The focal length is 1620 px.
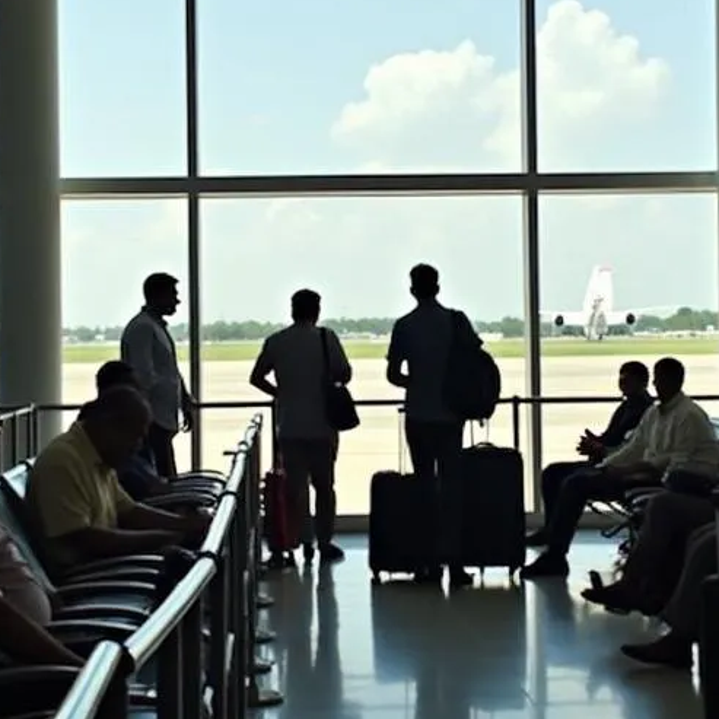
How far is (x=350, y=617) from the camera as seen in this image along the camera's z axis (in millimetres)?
8133

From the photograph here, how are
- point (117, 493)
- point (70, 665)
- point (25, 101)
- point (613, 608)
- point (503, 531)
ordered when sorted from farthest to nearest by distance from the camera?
point (25, 101) → point (503, 531) → point (613, 608) → point (117, 493) → point (70, 665)

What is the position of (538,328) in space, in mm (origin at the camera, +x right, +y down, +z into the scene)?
(1415, -243, 12822)

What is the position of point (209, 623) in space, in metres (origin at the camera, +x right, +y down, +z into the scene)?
(-0.37, 0.65, 4.02)

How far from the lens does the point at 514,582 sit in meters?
9.28

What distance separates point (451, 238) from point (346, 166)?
3.33 ft

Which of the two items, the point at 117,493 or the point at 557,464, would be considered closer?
the point at 117,493

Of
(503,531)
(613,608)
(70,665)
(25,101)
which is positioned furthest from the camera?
(25,101)

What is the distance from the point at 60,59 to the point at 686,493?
659 cm

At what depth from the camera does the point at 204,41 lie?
1269cm

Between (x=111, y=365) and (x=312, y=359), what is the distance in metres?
2.79

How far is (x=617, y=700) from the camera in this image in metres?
6.24

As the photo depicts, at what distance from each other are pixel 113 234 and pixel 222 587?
363 inches

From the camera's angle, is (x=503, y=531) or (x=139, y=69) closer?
(x=503, y=531)

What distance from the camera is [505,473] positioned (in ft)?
30.6

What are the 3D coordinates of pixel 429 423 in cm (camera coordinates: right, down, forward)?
(40, 37, 939)

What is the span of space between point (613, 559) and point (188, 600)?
8.25 m

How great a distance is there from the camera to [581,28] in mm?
12822

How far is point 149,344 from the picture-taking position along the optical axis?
9.14m

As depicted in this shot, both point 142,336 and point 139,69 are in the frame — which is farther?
point 139,69

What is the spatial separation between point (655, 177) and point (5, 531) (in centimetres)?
914

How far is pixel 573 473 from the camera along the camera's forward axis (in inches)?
378

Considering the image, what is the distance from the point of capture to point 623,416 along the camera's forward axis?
33.2 feet
